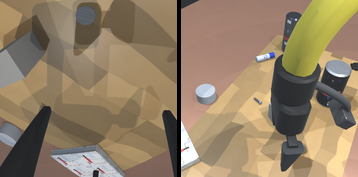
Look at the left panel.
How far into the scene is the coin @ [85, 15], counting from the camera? About 14.2cm
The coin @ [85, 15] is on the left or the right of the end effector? Left
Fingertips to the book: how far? About 22.9cm
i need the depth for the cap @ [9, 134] About 26.1cm
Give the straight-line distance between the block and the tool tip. About 9.6cm
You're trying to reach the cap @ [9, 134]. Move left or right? Left
